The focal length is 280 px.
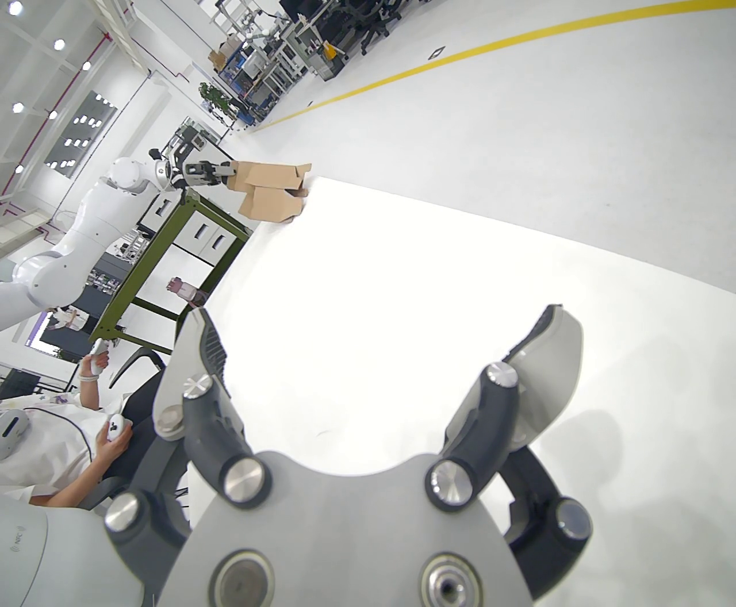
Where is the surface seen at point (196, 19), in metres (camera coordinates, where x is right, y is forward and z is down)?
(-2.496, 3.721, -4.027)

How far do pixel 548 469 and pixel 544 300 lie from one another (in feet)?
0.40

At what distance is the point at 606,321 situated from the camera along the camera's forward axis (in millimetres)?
180

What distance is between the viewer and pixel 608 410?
6.24 inches

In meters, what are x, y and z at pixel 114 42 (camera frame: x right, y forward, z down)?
(-4.618, 4.437, -4.550)

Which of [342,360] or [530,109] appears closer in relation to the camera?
[342,360]

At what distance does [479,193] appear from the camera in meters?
1.15

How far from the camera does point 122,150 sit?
189.79 inches

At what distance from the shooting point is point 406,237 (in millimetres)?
359

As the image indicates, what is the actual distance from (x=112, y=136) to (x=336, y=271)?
6.87 meters

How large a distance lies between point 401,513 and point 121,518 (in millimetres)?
65

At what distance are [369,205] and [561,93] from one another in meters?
1.28

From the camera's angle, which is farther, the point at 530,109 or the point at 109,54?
the point at 109,54

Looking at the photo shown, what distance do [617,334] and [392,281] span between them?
0.720ft

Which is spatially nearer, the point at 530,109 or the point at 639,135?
the point at 639,135

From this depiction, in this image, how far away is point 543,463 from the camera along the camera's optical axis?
168 millimetres

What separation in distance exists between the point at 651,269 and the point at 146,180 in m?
0.90

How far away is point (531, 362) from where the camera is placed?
2.96 inches

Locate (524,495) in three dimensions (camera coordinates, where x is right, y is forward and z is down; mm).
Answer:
(47, 73, 60)

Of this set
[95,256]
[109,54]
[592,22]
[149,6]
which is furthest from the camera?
[109,54]

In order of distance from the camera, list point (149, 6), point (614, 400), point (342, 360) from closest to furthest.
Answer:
point (614, 400) → point (342, 360) → point (149, 6)

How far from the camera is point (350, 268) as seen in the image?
412 mm

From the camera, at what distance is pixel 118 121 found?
4.67m
